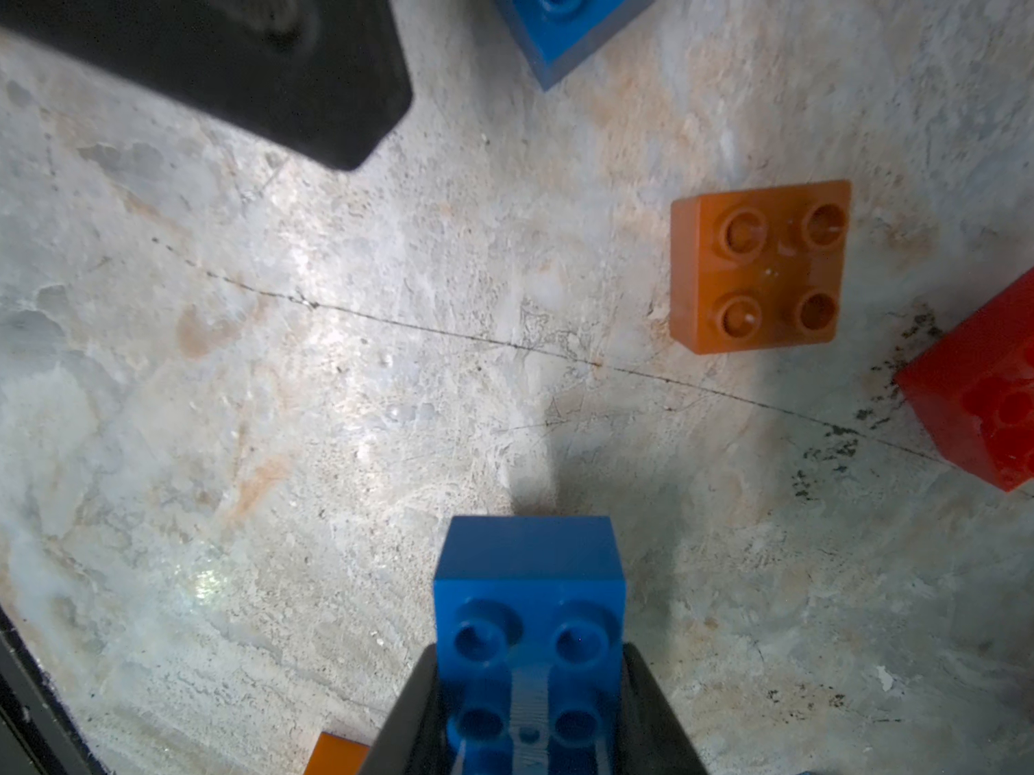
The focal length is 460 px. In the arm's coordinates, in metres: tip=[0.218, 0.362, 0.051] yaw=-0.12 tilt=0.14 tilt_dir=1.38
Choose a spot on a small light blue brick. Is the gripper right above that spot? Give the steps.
Small light blue brick: pixel (559, 29)
Going straight down, the gripper lands at: (522, 670)
Gap right in the image ~ 0.006 m
Gap up in the image ~ 0.114 m
Image right, in the arm's axes = (cos(yaw), sin(yaw)) = (cos(-0.12), sin(-0.12)) = (0.993, -0.120)
Image up, in the arm's axes = (-sin(yaw), cos(yaw)) = (0.120, 0.993)
Move = gap right * image right + gap up * image up = 0.006 * (0.993, -0.120) + 0.114 * (0.120, 0.993) = (0.020, 0.112) m
Target = tip + move = (0.218, 0.362) + (0.020, 0.112) = (0.238, 0.474) m
Distance to move = sqrt(0.020**2 + 0.112**2) = 0.114 m
Lined up (within 0.02 m)? 0.114 >= 0.02, so no
